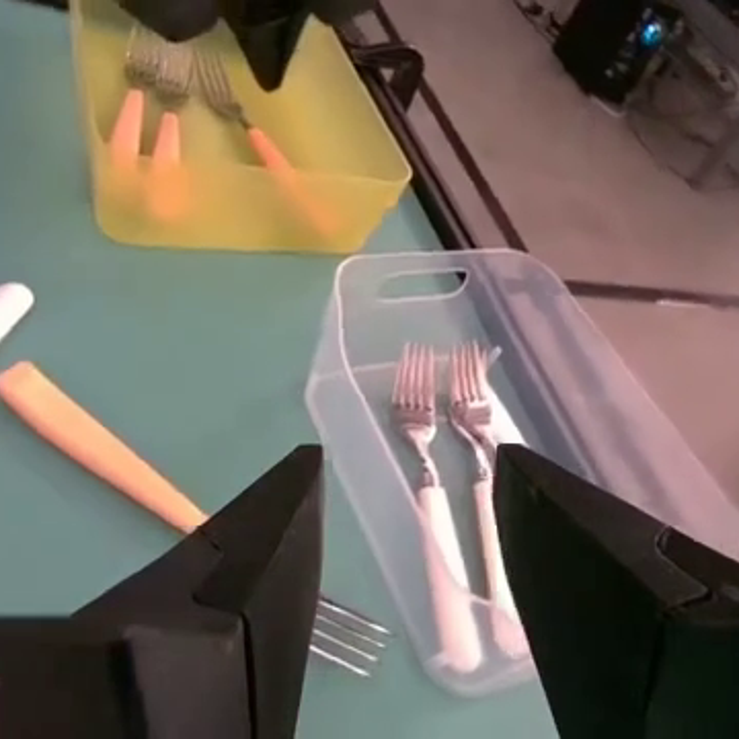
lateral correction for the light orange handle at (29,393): Left.
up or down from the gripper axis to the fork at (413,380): Down.
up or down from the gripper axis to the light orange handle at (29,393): Down.
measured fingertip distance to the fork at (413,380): 26.6 centimeters.
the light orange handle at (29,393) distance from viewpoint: 28.7 centimeters.
